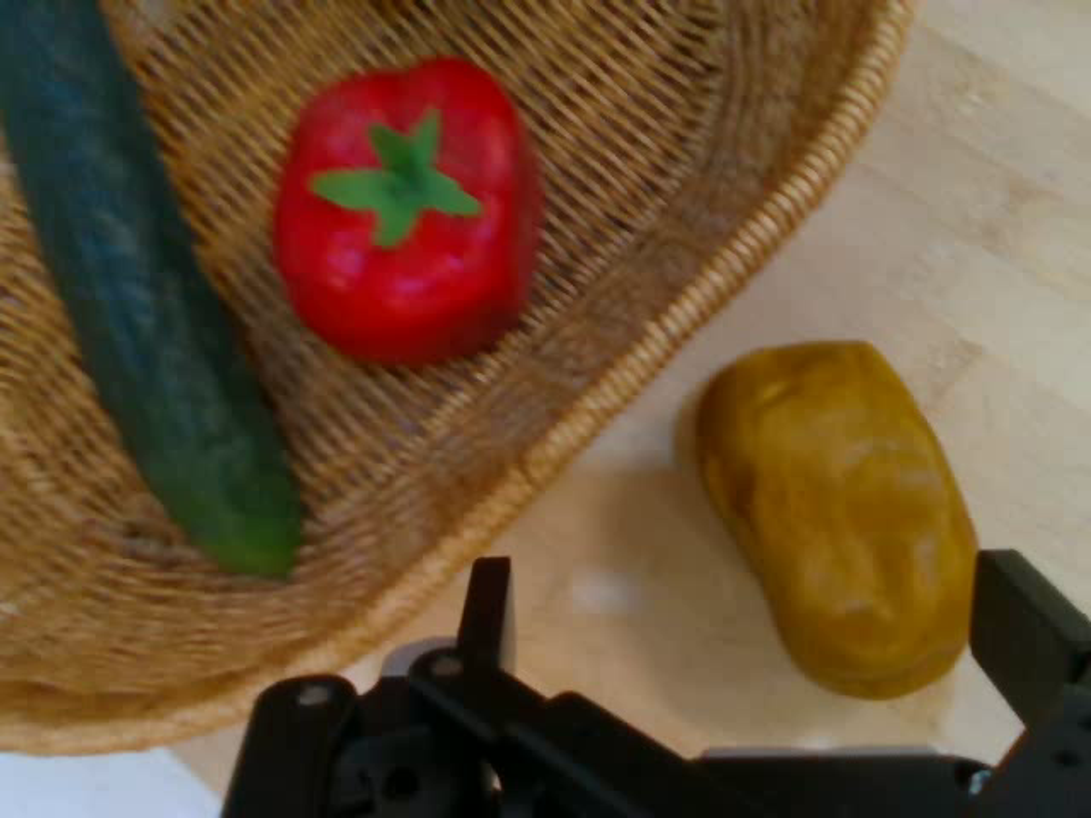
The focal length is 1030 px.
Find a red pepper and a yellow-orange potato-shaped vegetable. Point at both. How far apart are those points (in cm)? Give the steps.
Red pepper: pixel (411, 200), depth: about 25.7 cm
Yellow-orange potato-shaped vegetable: pixel (827, 476), depth: about 24.8 cm
Offset across the image: about 12.2 cm
Depth offset = 25.7 - 24.8 = 0.9 cm
Straight-line distance = sqrt(offset across the image^2 + depth offset^2) = sqrt(12.2^2 + 0.9^2) = 12.2 cm
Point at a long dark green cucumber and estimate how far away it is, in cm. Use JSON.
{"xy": [176, 384], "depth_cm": 27.6}
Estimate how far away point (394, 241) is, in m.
0.26
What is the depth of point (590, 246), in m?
0.31
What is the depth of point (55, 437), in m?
0.34
